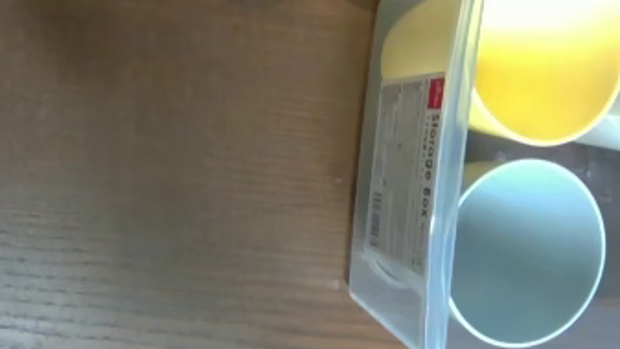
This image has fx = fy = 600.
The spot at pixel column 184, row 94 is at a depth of 28 cm.
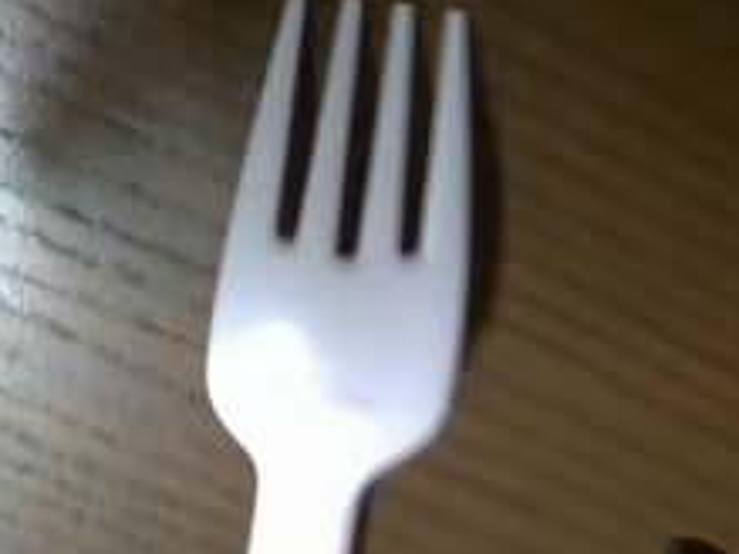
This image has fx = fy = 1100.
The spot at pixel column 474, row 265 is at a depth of 12 cm.
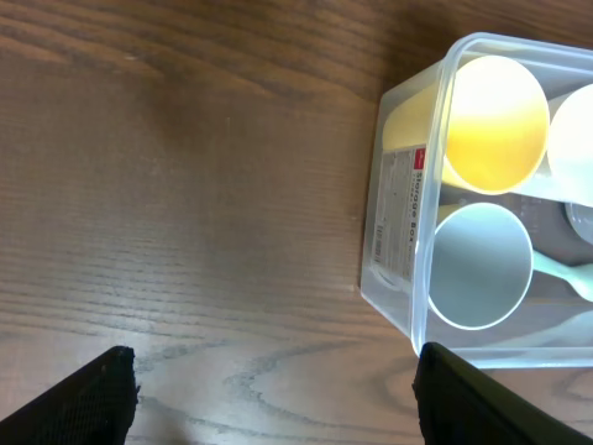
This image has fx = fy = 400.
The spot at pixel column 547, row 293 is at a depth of 38 cm.
